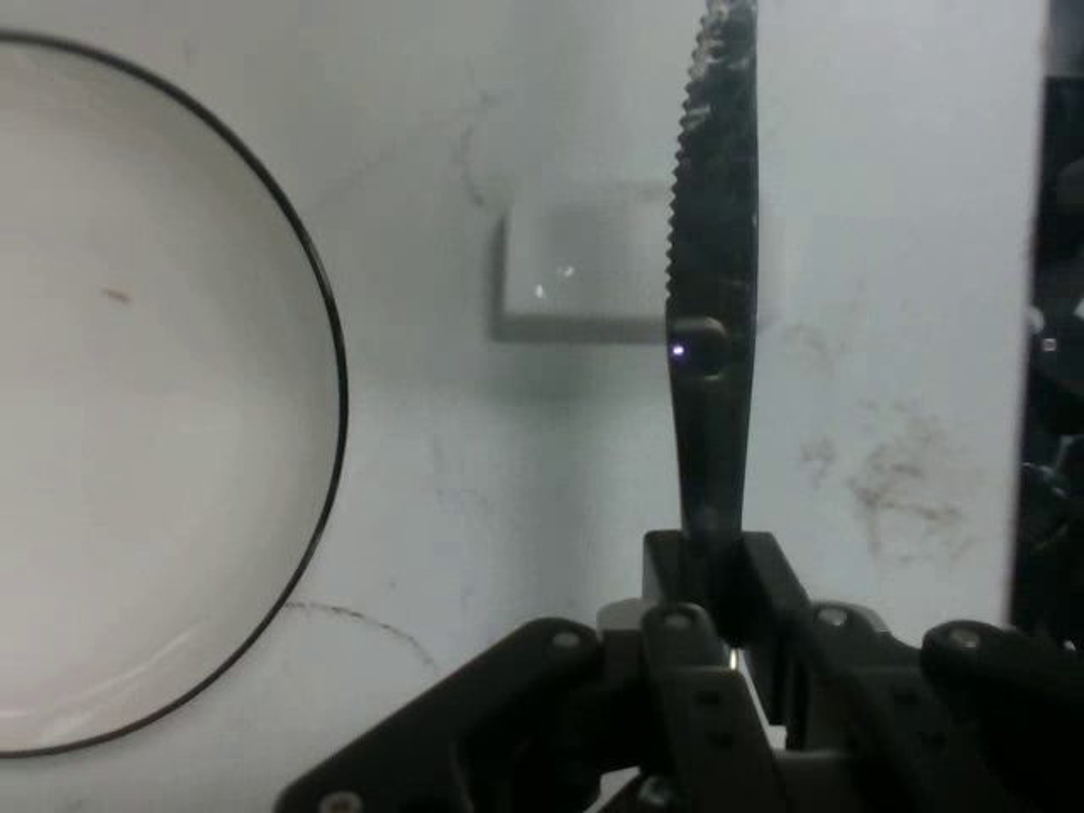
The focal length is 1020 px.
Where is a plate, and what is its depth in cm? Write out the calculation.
Position in the image: (136, 390)
Edge pixels: (173, 87), (173, 708)
Span in pixels = 708 − 87 = 621 px
Physical span ≈ 16.0 cm
Depth = focal length × physical span / span in pixels = 1020 × 16.0 / 621 = 26.3 cm
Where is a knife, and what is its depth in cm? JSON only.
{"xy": [713, 221], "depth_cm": 16.7}
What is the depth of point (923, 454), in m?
0.27
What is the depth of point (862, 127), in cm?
27.2
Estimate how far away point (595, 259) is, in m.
0.26
